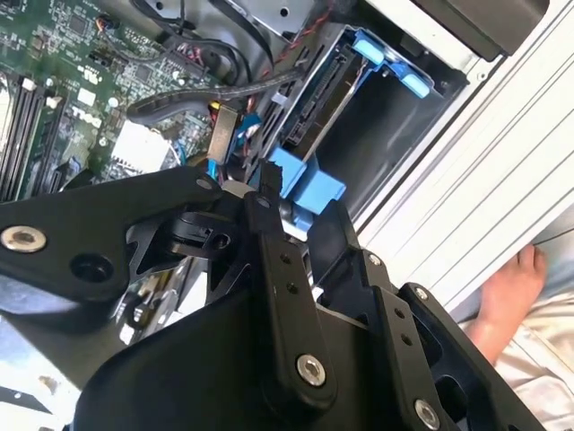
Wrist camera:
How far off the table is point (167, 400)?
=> approximately 31.0 centimeters
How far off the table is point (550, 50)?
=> approximately 0.0 centimeters
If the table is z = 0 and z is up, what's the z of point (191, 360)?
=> approximately 30.2 centimeters
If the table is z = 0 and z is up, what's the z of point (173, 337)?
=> approximately 29.8 centimeters
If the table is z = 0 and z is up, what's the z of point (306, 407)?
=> approximately 31.0 centimeters
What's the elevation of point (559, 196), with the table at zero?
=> approximately 0.0 centimeters
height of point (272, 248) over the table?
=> approximately 26.9 centimeters
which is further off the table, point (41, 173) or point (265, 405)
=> point (265, 405)
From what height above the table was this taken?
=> approximately 34.4 centimeters
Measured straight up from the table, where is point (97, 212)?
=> approximately 27.5 centimeters
